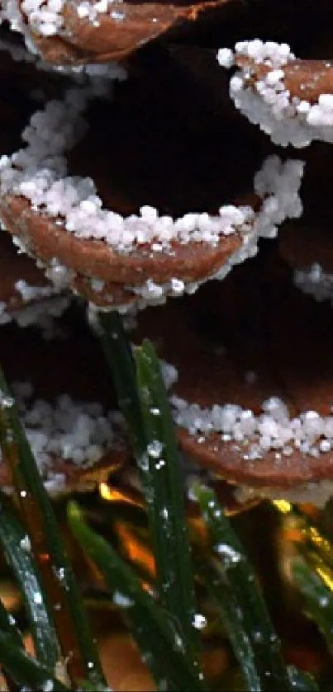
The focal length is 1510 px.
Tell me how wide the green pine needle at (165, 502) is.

0.002 m

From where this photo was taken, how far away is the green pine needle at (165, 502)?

0.086 m

